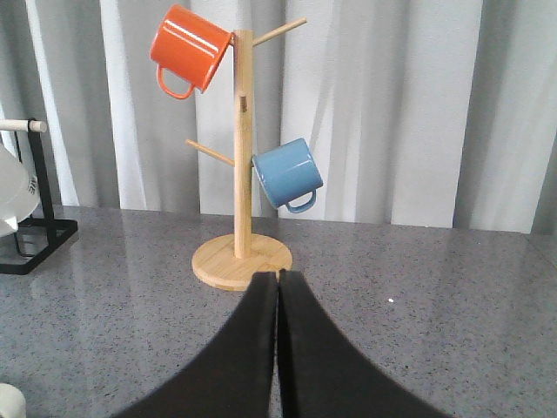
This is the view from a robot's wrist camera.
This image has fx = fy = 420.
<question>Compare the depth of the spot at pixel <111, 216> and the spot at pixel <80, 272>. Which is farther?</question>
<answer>It's the spot at pixel <111, 216>.</answer>
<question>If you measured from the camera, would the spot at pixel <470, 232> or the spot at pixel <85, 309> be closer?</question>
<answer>It looks like the spot at pixel <85, 309> is nearer.</answer>
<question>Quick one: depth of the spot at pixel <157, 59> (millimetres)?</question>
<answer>Depth: 454mm.</answer>
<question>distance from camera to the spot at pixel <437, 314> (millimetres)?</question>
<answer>479mm, roughly.</answer>
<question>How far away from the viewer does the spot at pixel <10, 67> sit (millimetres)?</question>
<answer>The spot at pixel <10, 67> sits about 650mm away.</answer>
